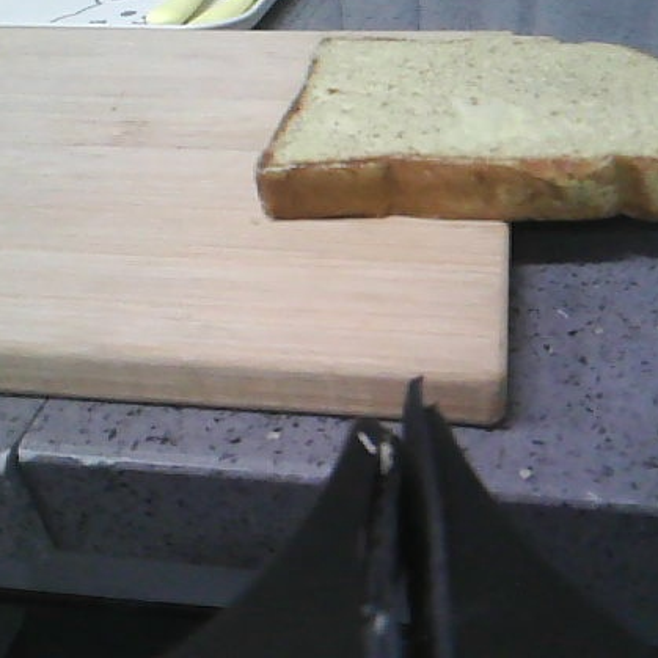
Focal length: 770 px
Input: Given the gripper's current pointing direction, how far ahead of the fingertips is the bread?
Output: 15.0 cm
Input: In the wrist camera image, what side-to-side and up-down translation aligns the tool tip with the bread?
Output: right 3.0 cm, up 2.5 cm
